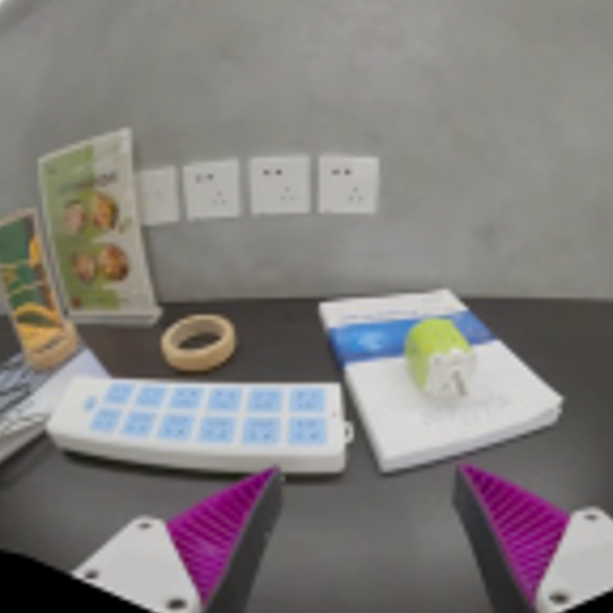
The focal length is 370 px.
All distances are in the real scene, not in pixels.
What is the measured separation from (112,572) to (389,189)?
55.6 cm

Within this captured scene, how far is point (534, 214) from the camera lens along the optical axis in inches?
21.05

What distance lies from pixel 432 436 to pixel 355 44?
1.694 feet

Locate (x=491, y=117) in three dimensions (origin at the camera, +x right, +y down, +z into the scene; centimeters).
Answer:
(27.3, -30.0, 46.9)

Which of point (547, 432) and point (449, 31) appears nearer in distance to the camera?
point (547, 432)

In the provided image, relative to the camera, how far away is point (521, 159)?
1.623ft

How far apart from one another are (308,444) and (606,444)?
32.9 centimetres

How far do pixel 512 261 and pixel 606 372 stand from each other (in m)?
0.259

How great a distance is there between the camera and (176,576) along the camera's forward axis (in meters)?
0.071

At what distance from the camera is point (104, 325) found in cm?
57.1

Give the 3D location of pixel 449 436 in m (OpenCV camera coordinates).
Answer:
(0.132, 0.122, 0.317)

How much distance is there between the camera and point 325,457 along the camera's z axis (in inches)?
11.91

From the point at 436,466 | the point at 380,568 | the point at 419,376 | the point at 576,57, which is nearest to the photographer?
the point at 380,568

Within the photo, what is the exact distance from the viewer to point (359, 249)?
578 millimetres

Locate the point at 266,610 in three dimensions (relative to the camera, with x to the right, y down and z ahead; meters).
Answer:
(-0.039, 0.215, 0.198)

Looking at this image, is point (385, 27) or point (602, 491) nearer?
point (602, 491)

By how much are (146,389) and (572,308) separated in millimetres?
695

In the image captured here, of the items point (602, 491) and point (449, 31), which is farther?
point (449, 31)

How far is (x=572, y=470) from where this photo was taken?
27.4 centimetres

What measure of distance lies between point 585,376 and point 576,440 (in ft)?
0.445

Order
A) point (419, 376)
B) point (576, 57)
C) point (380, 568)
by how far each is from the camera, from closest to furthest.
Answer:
point (380, 568), point (419, 376), point (576, 57)

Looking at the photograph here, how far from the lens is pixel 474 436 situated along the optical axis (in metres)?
0.315

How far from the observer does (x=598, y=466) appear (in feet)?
0.882
